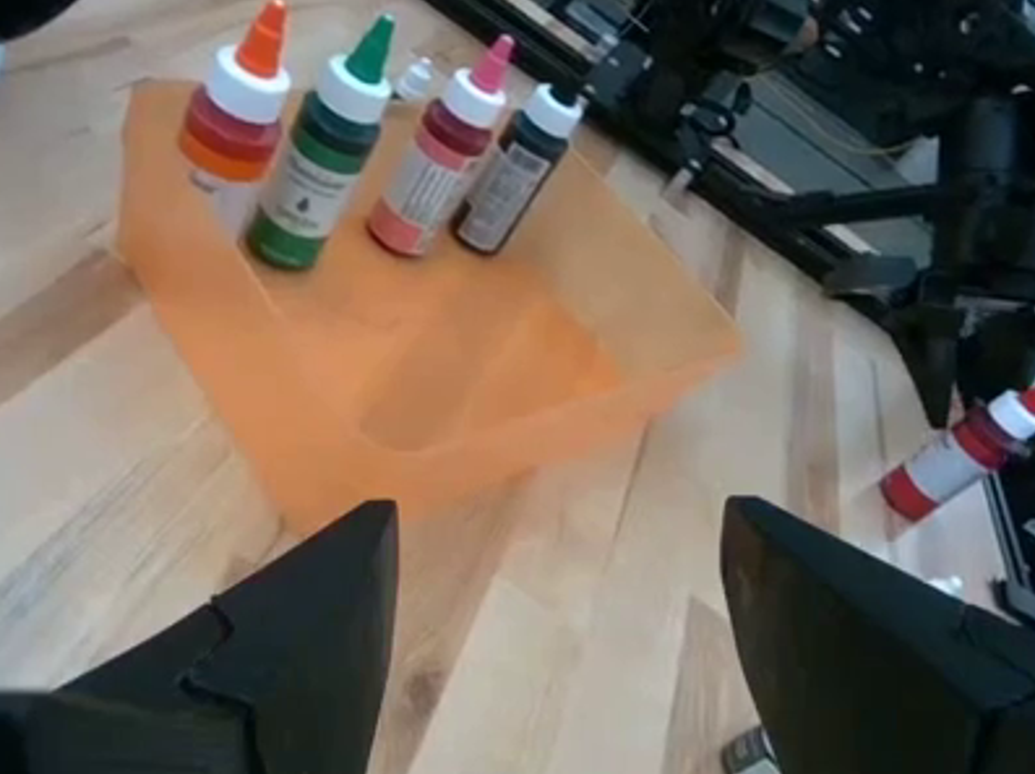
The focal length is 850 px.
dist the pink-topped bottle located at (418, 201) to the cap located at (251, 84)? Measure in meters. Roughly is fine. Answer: The actual distance between the pink-topped bottle located at (418, 201) and the cap located at (251, 84) is close to 0.13 m.
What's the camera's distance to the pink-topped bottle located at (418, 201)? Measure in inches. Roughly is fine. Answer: The range from the camera to the pink-topped bottle located at (418, 201) is 16 in.
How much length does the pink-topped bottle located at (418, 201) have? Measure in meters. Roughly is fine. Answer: In the real world, the longest dimension of the pink-topped bottle located at (418, 201) is about 0.12 m.
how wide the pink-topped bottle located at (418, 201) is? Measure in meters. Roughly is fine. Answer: The width across the pink-topped bottle located at (418, 201) works out to 0.03 m.
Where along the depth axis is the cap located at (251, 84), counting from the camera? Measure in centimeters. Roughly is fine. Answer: In this image, the depth of the cap located at (251, 84) is roughly 30 cm.
